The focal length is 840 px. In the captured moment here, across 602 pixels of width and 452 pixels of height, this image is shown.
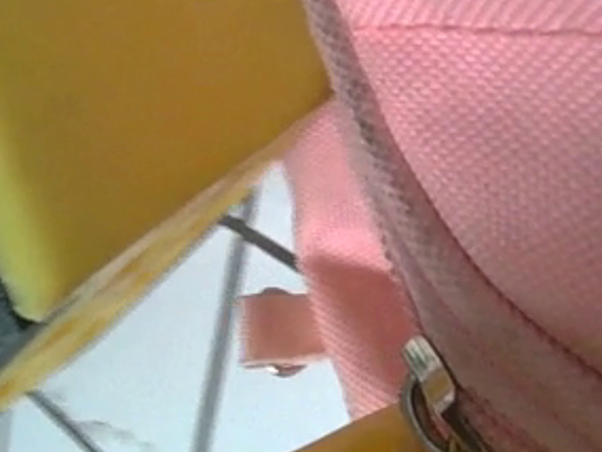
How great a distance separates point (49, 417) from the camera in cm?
30.4

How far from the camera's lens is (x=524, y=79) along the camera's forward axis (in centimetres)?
7.0

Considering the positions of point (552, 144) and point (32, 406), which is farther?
point (32, 406)

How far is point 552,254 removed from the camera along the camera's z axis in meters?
0.071

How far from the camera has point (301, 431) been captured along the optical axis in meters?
0.216

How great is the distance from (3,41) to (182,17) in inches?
0.66

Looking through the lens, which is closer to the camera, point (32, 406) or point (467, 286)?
point (467, 286)

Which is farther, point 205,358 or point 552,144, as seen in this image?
point 205,358

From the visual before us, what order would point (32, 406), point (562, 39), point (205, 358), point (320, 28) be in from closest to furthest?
point (562, 39) < point (320, 28) < point (205, 358) < point (32, 406)

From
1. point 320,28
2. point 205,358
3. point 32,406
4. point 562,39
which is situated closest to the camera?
point 562,39

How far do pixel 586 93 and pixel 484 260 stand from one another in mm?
18

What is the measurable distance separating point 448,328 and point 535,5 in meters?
0.031

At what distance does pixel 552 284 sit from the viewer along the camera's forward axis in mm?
72

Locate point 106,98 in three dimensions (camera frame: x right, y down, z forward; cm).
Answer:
(-1.7, -1.2, 7.8)

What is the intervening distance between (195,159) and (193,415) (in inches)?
6.93

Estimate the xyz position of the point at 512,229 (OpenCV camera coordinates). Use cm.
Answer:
(1.9, 0.0, 7.3)

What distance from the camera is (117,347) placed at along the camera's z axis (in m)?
0.267

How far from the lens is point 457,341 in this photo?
79 mm

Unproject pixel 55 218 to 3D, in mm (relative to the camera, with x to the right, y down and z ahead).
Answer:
(-20, -1, 74)

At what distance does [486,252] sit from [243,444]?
6.65 inches

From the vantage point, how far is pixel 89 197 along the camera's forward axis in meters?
0.076

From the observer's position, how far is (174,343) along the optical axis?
24.7 centimetres

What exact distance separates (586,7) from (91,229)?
0.151ft
